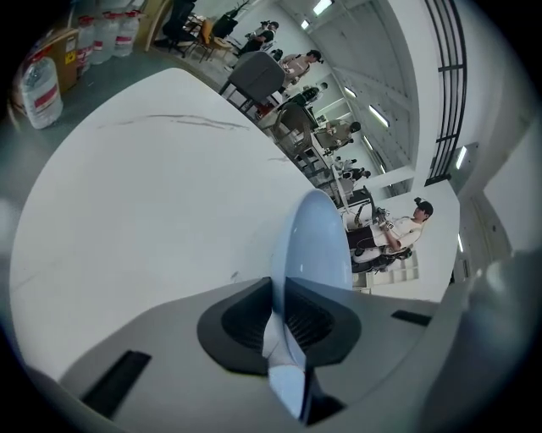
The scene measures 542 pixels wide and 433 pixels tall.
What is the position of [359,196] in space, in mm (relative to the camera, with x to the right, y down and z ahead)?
(1839, -410, 2395)

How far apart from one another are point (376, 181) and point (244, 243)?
3.72 meters

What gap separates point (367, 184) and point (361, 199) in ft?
2.60

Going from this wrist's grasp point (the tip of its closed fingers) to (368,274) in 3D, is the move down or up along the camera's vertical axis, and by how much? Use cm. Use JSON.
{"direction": "down", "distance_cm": 133.9}

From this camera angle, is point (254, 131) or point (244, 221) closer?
point (244, 221)

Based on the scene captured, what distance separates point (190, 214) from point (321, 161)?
2.56 meters

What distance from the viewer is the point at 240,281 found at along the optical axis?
14.0 cm

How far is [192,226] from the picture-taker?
4.55 inches

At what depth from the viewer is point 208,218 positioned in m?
0.13

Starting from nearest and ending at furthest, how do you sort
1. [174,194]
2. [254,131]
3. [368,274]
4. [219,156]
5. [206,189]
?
[174,194] < [206,189] < [219,156] < [254,131] < [368,274]

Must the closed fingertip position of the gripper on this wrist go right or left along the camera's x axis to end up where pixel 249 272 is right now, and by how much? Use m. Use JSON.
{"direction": "left", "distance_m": 0.037}

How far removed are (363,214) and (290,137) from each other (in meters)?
2.10

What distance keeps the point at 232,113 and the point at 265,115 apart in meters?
1.86

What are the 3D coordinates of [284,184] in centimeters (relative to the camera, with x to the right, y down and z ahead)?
(2.4, -6.6, 26.4)

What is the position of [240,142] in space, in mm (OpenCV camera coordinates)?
(-53, -124, 194)

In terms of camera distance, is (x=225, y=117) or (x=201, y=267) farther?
(x=225, y=117)

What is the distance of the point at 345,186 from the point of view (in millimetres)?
2323

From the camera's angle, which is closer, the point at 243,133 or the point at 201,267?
the point at 201,267

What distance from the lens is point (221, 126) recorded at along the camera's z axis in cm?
16.9

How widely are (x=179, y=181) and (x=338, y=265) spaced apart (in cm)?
26.0

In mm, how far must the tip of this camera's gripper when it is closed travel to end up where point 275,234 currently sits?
99

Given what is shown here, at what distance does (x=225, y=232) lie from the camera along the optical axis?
142 mm

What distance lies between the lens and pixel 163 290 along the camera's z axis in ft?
0.26

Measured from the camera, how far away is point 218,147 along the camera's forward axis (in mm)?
158

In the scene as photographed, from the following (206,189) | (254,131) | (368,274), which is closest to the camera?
(206,189)

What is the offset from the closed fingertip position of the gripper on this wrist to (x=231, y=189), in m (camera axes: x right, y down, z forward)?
(-0.062, -0.089, 0.052)

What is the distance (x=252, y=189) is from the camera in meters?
0.19
